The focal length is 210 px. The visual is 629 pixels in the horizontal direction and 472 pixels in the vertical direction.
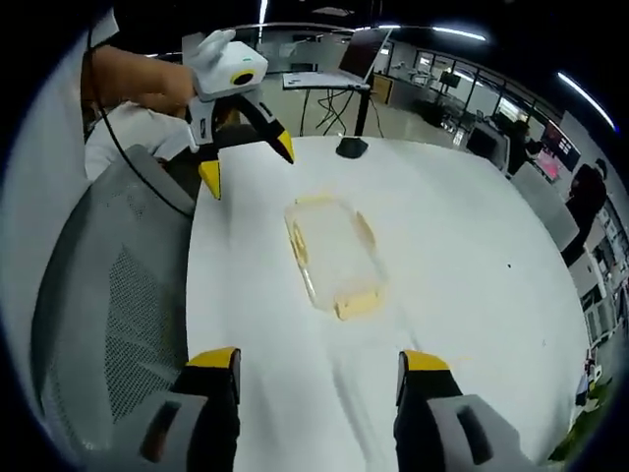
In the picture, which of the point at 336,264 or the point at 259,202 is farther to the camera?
the point at 259,202

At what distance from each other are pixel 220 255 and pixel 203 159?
133 millimetres

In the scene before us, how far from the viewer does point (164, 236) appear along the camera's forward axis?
0.805 ft

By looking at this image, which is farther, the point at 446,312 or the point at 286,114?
the point at 286,114

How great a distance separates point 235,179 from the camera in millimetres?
370

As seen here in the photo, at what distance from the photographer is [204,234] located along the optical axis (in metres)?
0.288

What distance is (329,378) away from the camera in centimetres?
19.1

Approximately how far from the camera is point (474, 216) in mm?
375

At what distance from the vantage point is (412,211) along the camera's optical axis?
1.162 ft

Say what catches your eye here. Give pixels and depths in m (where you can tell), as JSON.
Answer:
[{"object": "tabletop", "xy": [461, 265], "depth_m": 0.292}, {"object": "mesh chair", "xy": [99, 295]}]

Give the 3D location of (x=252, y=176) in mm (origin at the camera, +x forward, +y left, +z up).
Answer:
(377, 127, 144)

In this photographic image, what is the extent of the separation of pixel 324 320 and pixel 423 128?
3657mm

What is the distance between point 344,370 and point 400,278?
0.474 ft

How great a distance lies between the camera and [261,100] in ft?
0.709

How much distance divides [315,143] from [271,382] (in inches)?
20.15

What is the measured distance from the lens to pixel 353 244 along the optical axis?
29.6 centimetres

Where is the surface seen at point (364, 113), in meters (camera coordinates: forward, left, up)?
(0.712, -0.199, 0.566)

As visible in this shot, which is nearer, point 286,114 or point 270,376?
point 270,376
